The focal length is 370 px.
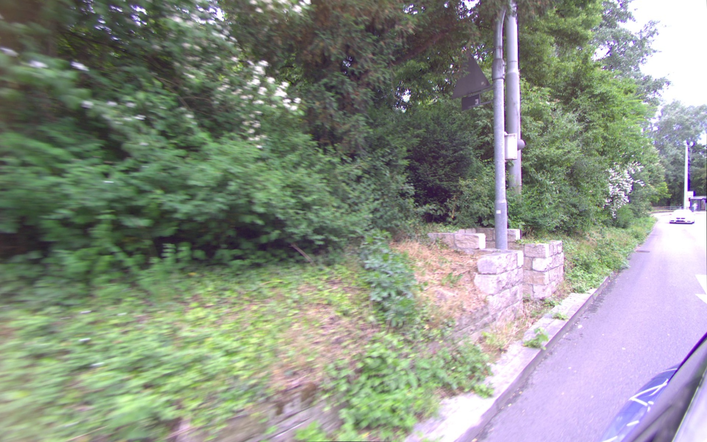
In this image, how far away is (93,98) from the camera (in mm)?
2503

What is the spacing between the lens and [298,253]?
364cm

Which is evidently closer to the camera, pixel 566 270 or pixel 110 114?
pixel 110 114

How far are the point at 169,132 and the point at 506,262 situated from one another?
13.9ft

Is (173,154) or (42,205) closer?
(42,205)

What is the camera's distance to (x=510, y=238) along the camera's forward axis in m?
6.79

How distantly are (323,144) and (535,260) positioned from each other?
4378 millimetres

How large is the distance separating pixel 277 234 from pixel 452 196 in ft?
16.1

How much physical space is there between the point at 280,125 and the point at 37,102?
206 centimetres

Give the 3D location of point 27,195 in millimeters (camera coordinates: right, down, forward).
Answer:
(-1831, -117, 2079)

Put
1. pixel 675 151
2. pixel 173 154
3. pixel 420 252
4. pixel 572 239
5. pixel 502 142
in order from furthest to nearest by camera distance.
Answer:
1. pixel 675 151
2. pixel 572 239
3. pixel 502 142
4. pixel 420 252
5. pixel 173 154

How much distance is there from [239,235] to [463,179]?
4922 mm

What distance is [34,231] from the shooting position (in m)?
2.69

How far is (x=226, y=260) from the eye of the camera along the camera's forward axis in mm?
3175

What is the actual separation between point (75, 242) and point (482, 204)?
669cm

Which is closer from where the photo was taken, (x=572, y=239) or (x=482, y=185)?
(x=482, y=185)

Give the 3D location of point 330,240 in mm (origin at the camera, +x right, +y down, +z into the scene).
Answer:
(-219, 273, 4383)

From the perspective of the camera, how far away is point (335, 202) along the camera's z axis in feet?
13.4

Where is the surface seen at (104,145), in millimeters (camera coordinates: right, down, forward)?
(-1861, -521, 2783)

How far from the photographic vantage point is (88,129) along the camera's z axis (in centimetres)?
275

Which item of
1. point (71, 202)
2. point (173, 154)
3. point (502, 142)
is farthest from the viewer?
point (502, 142)

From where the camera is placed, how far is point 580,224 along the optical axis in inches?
436

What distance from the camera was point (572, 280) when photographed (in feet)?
24.3
